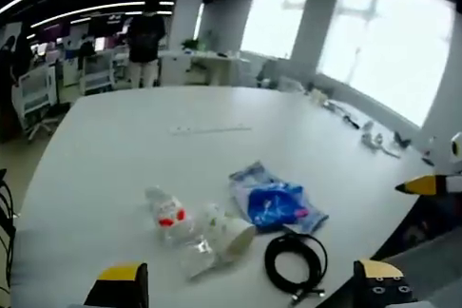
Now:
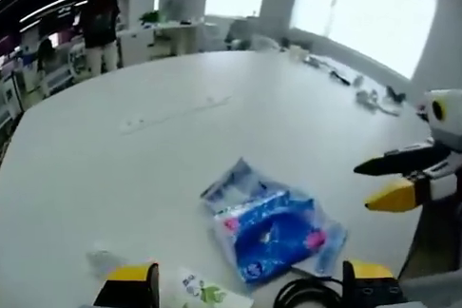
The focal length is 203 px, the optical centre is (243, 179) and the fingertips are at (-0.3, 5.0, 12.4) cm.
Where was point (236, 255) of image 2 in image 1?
[248, 207]
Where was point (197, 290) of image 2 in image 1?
[222, 212]
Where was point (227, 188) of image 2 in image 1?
[247, 176]
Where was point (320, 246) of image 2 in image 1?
[303, 218]
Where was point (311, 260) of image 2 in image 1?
[296, 225]
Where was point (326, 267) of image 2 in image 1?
[306, 230]
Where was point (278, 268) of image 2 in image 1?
[273, 224]
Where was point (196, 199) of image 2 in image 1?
[223, 179]
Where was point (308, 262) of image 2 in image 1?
[294, 226]
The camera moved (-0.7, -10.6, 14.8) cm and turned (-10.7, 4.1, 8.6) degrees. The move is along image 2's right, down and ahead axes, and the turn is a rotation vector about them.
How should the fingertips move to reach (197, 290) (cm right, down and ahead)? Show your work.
Same point in image 1: (222, 212)
Lens distortion: too large to triangulate
Depth by eye ~ 16.7 cm
Right of the camera ~ -4.4 cm
Down from the camera ~ 10.4 cm
From the fingertips = (right, down, depth) - fingertips = (-4.4, 10.4, 16.7) - (-0.3, 5.0, 12.4) = (-4.1, 5.4, 4.3) cm
Between the fingers? no
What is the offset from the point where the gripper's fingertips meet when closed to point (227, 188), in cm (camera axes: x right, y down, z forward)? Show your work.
Same point in image 1: (247, 176)
Lens distortion: small
With the camera's turn undone = (247, 176) rotated by (10.7, -4.1, -8.6) degrees = (229, 138)
Shift in y = 138 - 188 = -50 px
Pixels from centre = 138 - 179 = -41 px
Depth = (focal length * move down - pixels from centre * move ahead) / shift = (203 * (-10.6) - (-41) * 14.8) / (-50) = (-2151.8 - (-606.8)) / (-50) = -1545 / (-50) = 30.9 cm
Right of the camera = (x - centre x) * depth / focal length = (227 - 243) * 30.9 / 203 = -2.4 cm
Down from the camera = (y - centre y) * depth / focal length = (188 - 179) * 30.9 / 203 = 1.4 cm
From the fingertips = (right, down, depth) - fingertips = (-2.4, 1.4, 30.9) - (-0.3, 5.0, 12.4) = (-2.1, -3.6, 18.5) cm
Between the fingers? no
